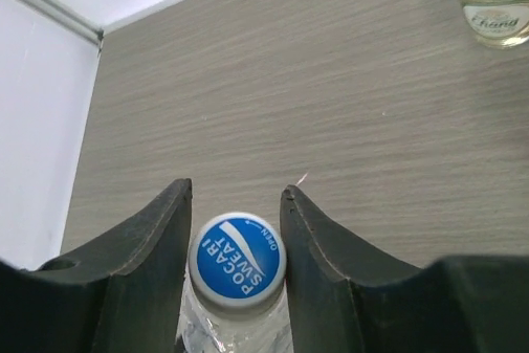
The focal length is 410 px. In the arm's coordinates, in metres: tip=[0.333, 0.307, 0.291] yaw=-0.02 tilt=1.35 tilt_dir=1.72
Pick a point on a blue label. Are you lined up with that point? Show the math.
Blue label: at (238, 249)
Spot straight below the gripper: (426, 271)
Error right in the picture ≈ 0.013 m (measured in the arm's xy plane; from this camera angle, the point appears left of the landing spot)
Error up in the picture ≈ -0.024 m (measured in the arm's xy plane; from this camera angle, the point appears above the landing spot)
Picture right, in the arm's axes = (cos(yaw), sin(yaw)) = (cos(-0.02), sin(-0.02)) = (1.000, -0.020)
Picture up, in the arm's axes = (-sin(yaw), cos(yaw)) = (0.020, 1.000)
Move = error right * picture right + error up * picture up = 0.013 * (1.000, -0.020) + (-0.024) * (0.020, 1.000) = (0.013, -0.024) m
New position = tip + move = (0.333, 0.307) + (0.013, -0.024) = (0.346, 0.283) m
Distance to move = sqrt(0.013^2 + (-0.024)^2) = 0.027 m
Lined up (within 0.02 m)? 0.027 >= 0.02, so no
